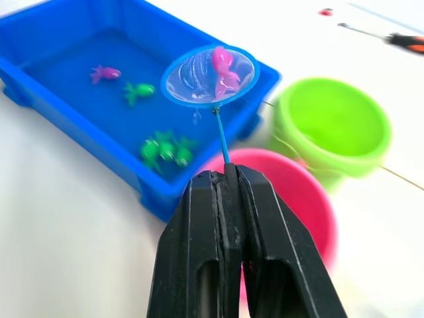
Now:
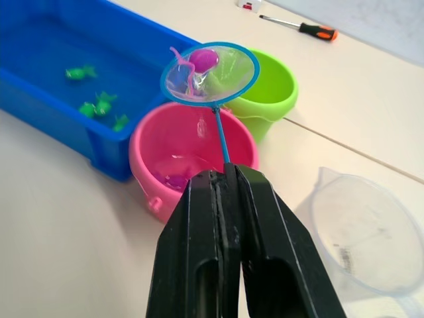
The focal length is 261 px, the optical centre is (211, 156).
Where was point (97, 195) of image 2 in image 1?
[143, 236]
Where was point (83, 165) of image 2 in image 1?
[133, 200]
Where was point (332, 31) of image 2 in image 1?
out of view
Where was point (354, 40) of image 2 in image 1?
out of view
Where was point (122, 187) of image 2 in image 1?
hidden
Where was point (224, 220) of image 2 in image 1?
on the gripper
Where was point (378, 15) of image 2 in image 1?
out of view
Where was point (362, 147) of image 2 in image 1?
out of view
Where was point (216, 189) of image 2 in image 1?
on the gripper
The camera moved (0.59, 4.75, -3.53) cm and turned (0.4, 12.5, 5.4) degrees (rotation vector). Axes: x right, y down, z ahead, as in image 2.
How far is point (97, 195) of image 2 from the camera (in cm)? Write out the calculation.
Same point in image 1: (143, 236)
Lens distortion: small
With the camera's turn undone = (143, 236) rotated by (-0.4, -12.5, -5.4) degrees = (86, 254)
Parallax in y = 254 - 195 = 59 px
Pixels from centre = 254 - 156 = 98 px
Depth = (focal length × move down - pixels from centre × move ahead) / parallax = (261 × 4.75 - 98 × (-3.53)) / 59 = (1239.75 - (-345.94)) / 59 = 1585.69 / 59 = 26.9 cm
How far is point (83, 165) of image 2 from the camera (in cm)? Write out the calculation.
Same point in image 1: (133, 200)
Lens distortion: small
With the camera's turn undone = (133, 200) rotated by (-0.4, -12.5, -5.4) degrees = (71, 217)
Parallax in y = 217 - 165 = 52 px
Pixels from centre = 217 - 156 = 61 px
Depth = (focal length × move down - pixels from centre × move ahead) / parallax = (261 × 4.75 - 61 × (-3.53)) / 52 = (1239.75 - (-215.33)) / 52 = 1455.08 / 52 = 28.0 cm
